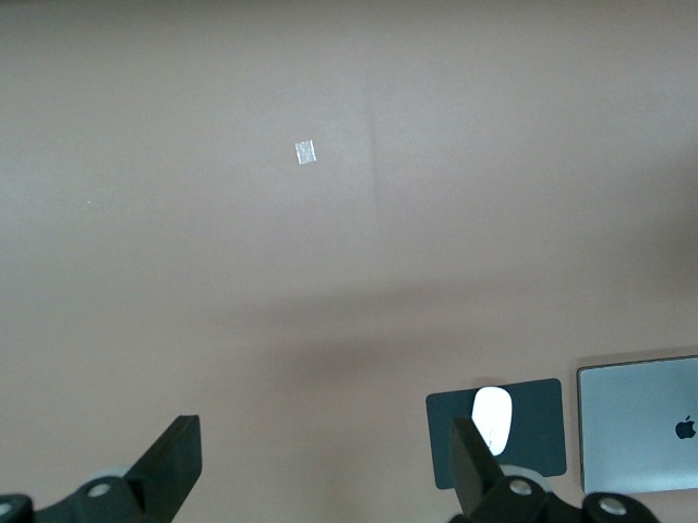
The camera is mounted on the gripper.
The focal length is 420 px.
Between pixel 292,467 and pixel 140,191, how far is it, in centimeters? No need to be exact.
It comes to 48 cm.
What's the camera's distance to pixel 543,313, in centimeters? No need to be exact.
I'd estimate 62 cm.
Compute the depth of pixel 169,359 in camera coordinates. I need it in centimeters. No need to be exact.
The depth is 64 cm.
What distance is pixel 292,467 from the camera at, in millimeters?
I'd estimate 668 mm.
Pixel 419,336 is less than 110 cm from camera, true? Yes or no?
Yes.
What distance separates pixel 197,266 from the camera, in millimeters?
Roughly 623 mm.
